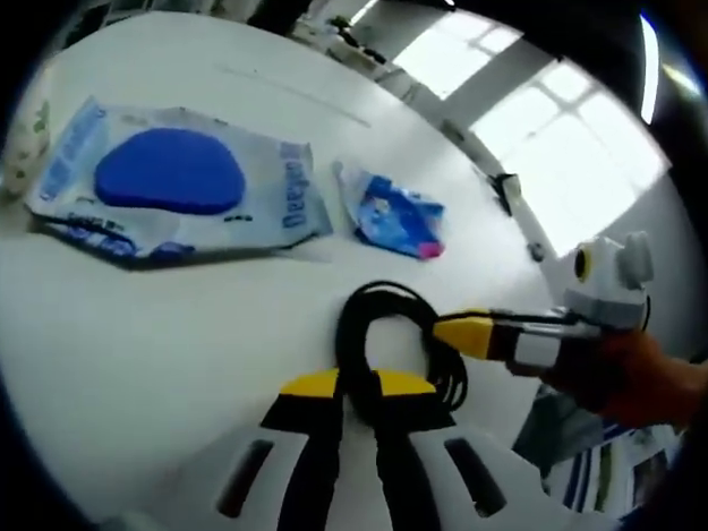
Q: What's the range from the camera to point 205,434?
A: 73 millimeters.
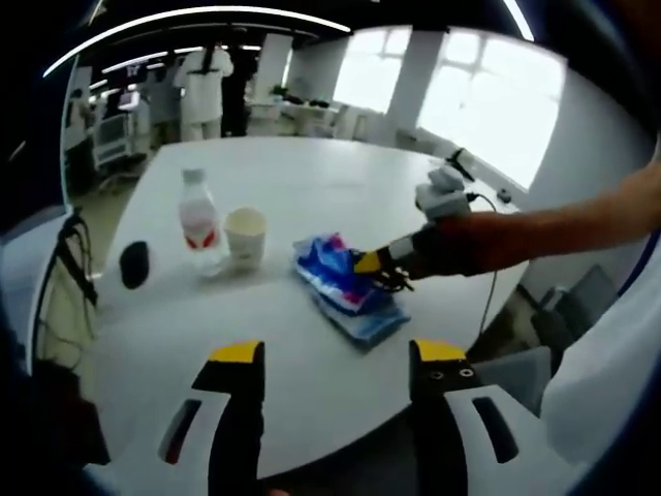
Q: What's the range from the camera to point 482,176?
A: 2031 millimeters.
